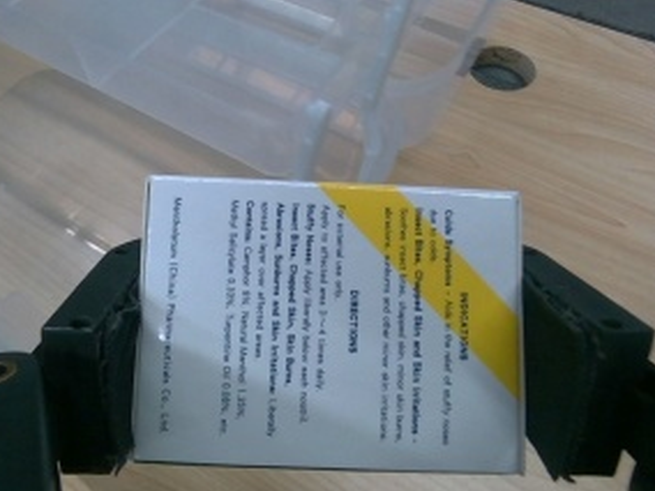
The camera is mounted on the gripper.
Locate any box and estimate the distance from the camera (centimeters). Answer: (328, 326), 7.6 centimeters
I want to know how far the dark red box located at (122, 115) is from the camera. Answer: The camera can't see the dark red box from here.
